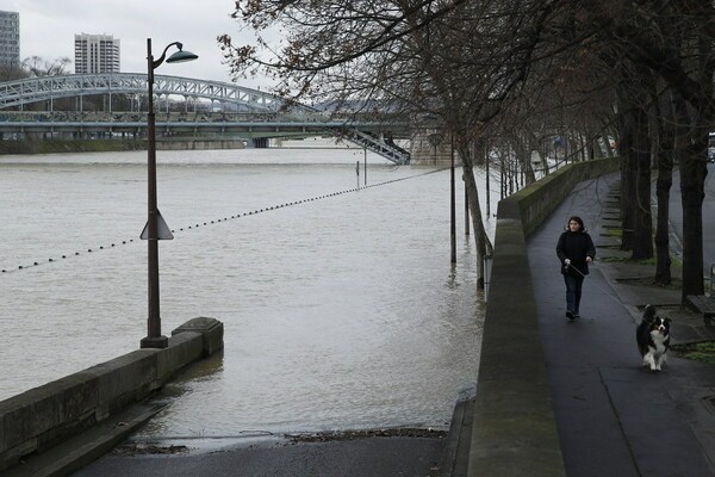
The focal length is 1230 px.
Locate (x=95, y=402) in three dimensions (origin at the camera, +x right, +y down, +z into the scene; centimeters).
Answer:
(-312, 196, 1470)

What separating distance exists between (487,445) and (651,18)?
5.42 metres

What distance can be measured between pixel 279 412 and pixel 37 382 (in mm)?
4495

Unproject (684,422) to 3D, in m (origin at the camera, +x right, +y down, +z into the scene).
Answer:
(2.89, 1.63, 10.88)

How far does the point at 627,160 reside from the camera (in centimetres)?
2753

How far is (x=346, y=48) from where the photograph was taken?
13680 mm

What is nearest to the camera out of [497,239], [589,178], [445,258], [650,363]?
[650,363]

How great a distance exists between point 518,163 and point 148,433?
41.2 m

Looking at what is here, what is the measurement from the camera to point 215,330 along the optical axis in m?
21.2

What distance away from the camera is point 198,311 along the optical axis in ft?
89.5

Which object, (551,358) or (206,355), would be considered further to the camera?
(206,355)

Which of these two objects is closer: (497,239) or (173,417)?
(173,417)

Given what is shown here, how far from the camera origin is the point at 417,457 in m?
13.4

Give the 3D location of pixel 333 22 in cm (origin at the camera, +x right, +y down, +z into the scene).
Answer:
(-25, -218, 1242)

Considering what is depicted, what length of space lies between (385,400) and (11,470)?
678cm

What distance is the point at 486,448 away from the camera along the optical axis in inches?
272

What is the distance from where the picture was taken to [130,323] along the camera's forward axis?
2542 centimetres

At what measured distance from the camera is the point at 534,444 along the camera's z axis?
6930mm

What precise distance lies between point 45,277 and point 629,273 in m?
17.2

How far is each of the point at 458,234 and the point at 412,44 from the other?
2864 cm

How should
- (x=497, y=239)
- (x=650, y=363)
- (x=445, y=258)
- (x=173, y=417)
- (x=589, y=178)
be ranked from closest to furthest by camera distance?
1. (x=650, y=363)
2. (x=173, y=417)
3. (x=497, y=239)
4. (x=445, y=258)
5. (x=589, y=178)

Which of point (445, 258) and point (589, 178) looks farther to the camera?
point (589, 178)

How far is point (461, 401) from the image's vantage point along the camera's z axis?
49.2ft
